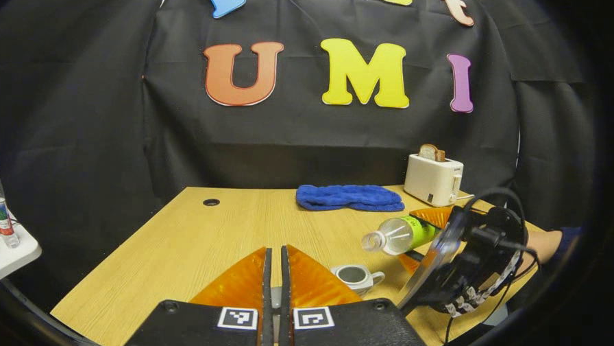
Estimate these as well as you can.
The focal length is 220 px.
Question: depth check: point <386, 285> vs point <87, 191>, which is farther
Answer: point <87, 191>

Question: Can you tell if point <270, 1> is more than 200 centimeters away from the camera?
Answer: no

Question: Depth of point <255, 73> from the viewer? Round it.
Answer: 70 centimeters

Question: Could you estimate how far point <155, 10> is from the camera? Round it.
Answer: 53 centimeters

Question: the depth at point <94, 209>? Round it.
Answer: 45 centimeters

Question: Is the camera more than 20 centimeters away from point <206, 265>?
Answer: yes

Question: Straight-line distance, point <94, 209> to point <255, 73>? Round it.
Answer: 79 centimeters

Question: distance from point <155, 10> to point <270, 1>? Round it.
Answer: 54 centimeters

